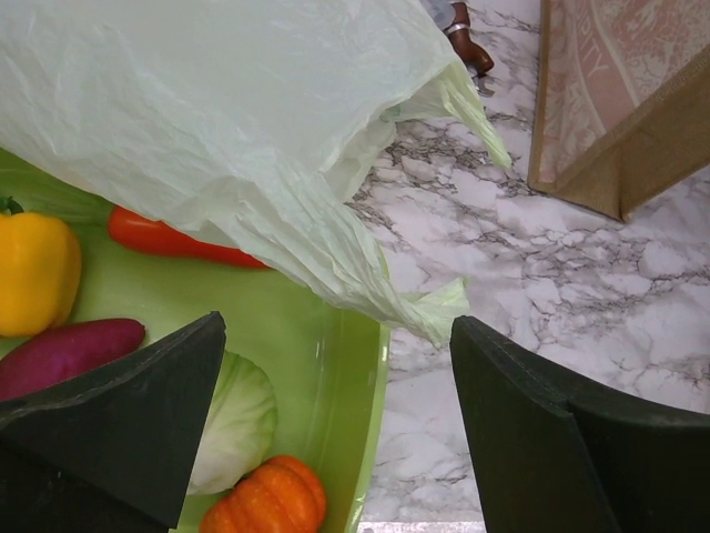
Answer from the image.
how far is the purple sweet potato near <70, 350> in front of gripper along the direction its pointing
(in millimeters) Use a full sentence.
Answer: In the pointing direction, the distance still to close between the jaws and the purple sweet potato near <70, 350> is 58 mm.
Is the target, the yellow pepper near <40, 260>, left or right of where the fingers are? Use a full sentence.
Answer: From the hand's current position, the yellow pepper near <40, 260> is to the left.
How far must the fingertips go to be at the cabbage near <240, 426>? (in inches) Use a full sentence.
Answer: Right now, the cabbage near <240, 426> is 5.8 in from the gripper tips.
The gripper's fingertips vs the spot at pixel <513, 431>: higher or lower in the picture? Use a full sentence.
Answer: In the picture, the gripper's fingertips appear higher than the spot at pixel <513, 431>.
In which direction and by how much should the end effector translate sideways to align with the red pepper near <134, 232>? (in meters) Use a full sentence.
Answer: For the fingers to line up with the red pepper near <134, 232>, the hand should shift 0.160 m to the left.
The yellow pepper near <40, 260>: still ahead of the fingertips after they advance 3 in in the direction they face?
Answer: Yes
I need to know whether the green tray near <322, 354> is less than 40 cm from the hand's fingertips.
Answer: Yes
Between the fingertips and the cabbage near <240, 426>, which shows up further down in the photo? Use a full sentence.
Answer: In the photo, the cabbage near <240, 426> appears further down.
